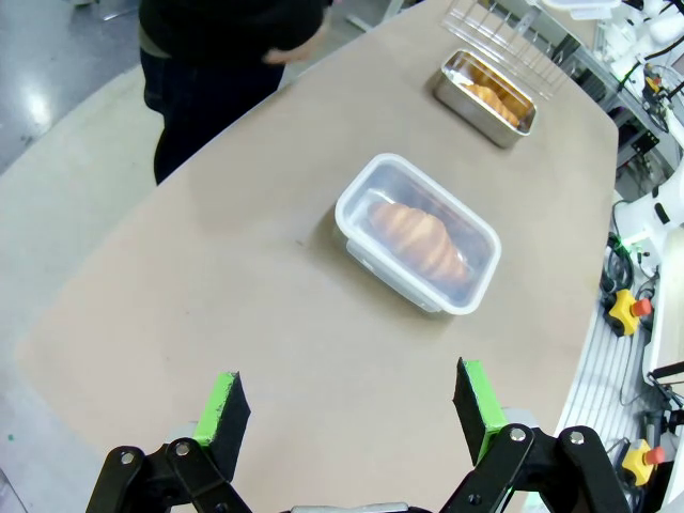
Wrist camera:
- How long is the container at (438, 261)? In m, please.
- Best guess, 0.192 m.
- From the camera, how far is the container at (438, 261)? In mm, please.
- 442 mm, roughly.
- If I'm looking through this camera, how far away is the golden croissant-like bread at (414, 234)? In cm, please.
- Roughly 43.8 cm.
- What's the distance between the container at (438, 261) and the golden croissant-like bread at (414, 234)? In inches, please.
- About 1.7 in.
